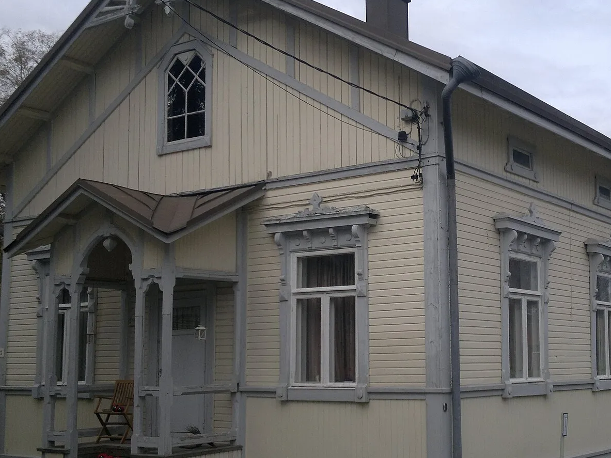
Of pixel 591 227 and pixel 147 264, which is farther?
pixel 591 227

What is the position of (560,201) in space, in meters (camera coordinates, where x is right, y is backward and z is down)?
(3.85, -13.90, -0.43)

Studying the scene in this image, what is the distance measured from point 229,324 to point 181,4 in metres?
4.76

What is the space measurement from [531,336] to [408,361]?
9.07ft

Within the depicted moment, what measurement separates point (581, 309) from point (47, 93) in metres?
9.11

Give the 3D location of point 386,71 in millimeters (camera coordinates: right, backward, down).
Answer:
(994, -11536, -1936)

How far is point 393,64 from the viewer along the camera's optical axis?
11.5m

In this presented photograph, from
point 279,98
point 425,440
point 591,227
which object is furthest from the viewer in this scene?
point 591,227

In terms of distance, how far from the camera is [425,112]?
36.4 ft

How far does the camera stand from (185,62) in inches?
547

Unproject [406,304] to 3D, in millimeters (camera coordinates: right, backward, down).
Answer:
(1186, -10955, 888)

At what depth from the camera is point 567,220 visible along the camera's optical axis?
14124mm

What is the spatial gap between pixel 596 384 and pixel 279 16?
739 cm

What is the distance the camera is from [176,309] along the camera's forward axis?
534 inches

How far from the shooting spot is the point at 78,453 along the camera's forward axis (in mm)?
13244

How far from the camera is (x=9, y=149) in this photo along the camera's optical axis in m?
16.3

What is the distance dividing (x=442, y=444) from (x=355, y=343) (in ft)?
5.65

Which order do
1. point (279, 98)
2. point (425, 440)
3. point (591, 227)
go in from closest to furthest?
point (425, 440), point (279, 98), point (591, 227)

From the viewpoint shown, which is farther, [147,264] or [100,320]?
[100,320]

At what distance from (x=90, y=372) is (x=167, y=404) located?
339 centimetres

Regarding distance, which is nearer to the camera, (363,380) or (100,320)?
(363,380)

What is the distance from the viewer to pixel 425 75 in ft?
35.8

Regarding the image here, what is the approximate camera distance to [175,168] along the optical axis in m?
13.8
